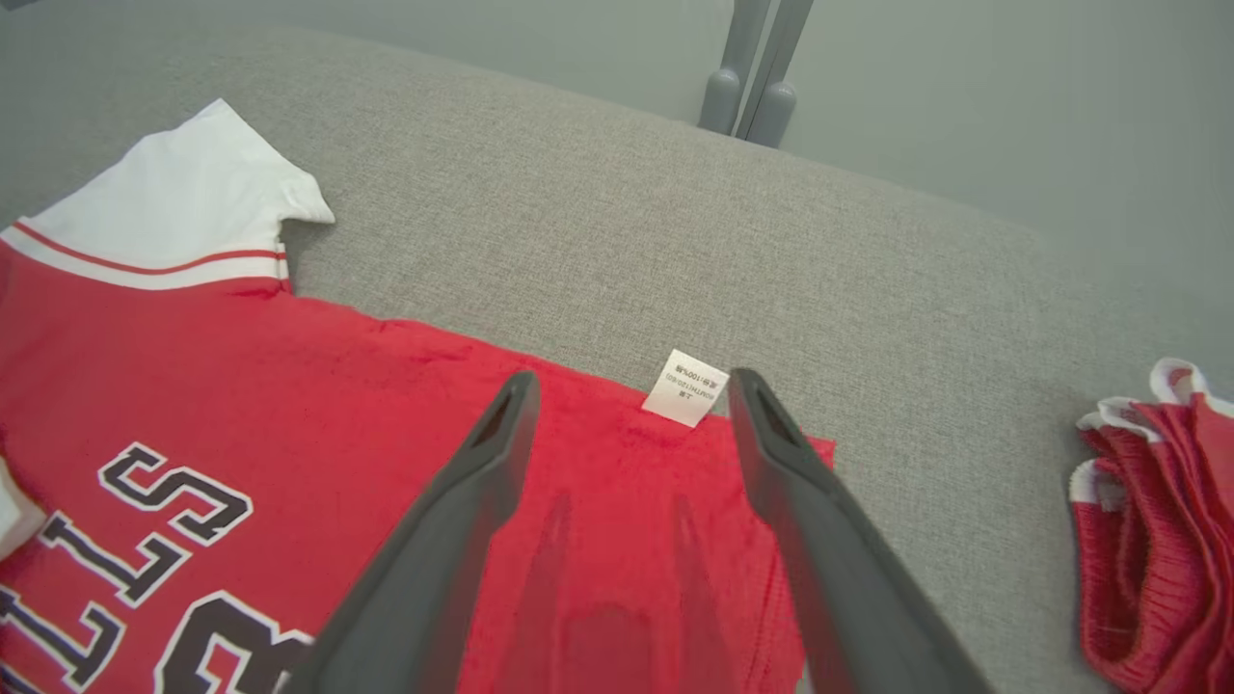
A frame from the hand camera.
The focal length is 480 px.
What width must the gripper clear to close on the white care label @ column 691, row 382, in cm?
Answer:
2.5 cm
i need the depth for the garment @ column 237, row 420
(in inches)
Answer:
8.0 in
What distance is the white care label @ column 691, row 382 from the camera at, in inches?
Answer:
7.7 in
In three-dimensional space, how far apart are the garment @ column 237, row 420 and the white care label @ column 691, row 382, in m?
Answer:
0.196 m
